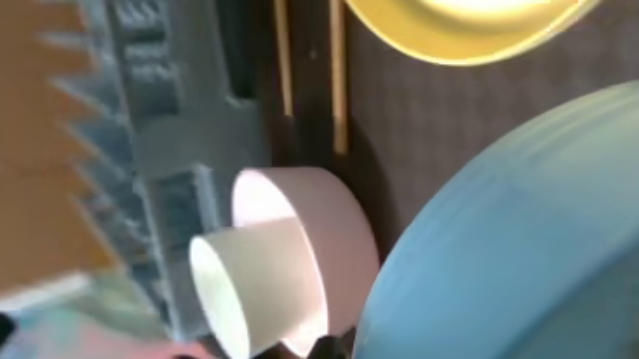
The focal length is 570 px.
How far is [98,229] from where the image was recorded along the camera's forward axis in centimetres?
66.4

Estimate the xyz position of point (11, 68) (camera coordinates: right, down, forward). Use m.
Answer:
(-0.474, -0.171, 0.891)

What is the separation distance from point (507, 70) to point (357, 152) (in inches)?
4.81

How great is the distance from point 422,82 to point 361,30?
0.162 ft

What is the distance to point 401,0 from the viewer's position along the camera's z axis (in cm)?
24.2

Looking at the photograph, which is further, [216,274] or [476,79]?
[216,274]

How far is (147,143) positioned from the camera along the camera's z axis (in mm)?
363

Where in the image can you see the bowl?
[584,213]

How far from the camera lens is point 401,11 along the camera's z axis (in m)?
0.239

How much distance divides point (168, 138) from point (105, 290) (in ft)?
2.543

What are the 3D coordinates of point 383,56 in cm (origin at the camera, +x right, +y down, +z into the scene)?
(3.2, -6.0, 27.3)

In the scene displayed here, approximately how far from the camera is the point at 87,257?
3.329 ft

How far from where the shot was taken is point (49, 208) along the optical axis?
37.97 inches

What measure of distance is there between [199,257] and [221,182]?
76mm

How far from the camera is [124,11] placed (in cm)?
34.0

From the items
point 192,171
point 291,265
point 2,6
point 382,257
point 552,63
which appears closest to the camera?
point 552,63

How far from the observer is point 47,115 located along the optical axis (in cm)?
93.0

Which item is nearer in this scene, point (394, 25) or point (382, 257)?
point (394, 25)
